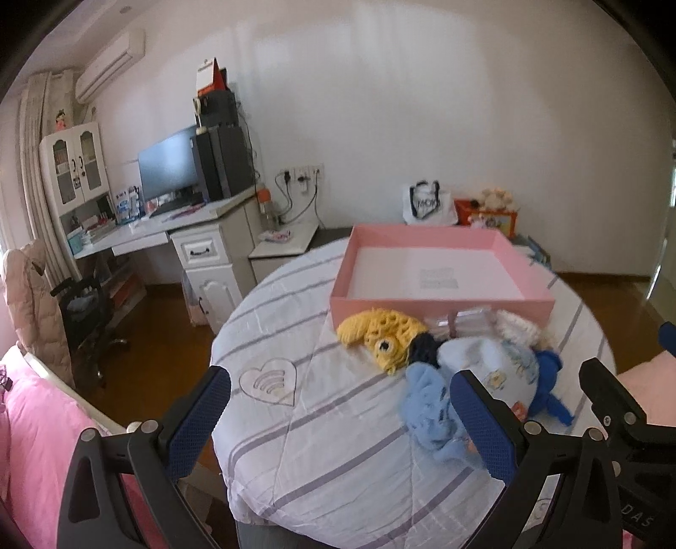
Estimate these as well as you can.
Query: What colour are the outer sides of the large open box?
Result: The sides of the box are pink.
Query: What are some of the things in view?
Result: There's an open box, a pile of soft items, a white bag, a monitor, an office chair, a cabinet and an air conditioner.
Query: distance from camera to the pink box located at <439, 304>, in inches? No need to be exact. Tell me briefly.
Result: That's 10 inches.
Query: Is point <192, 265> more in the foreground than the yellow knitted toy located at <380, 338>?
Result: no
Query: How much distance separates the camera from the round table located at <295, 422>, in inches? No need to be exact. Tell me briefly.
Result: The depth is 8 inches.
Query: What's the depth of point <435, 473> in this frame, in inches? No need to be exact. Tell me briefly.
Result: Close to 6 inches.
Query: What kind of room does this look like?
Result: A bedroom with a desk
